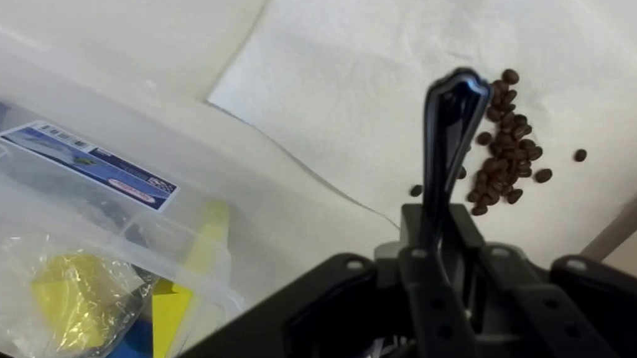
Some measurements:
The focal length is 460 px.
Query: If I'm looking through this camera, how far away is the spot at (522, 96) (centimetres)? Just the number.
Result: 28.1
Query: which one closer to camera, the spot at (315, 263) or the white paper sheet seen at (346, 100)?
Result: white paper sheet seen at (346, 100)
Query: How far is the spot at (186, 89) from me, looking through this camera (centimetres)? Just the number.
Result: 28.5
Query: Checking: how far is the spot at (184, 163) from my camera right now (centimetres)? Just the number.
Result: 30.7
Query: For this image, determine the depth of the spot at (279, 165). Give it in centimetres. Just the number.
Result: 30.7
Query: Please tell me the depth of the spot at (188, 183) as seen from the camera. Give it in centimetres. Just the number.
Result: 31.4
